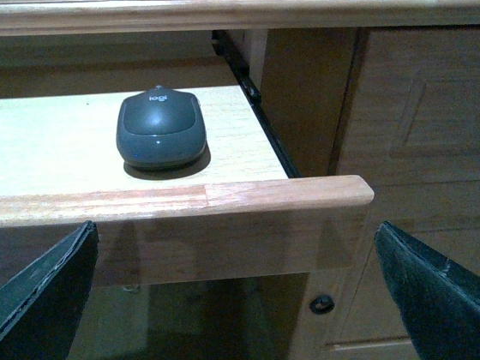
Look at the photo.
How wide is the mouse near [160, 129] where the fingers would close on it? Answer in m. Roughly is fine. Tell me briefly.

0.06 metres wide.

Estimate how far from the lens the mouse near [160, 129] is. Answer in m. Roughly is fine. Tell me briefly.

Depth: 0.21 metres.

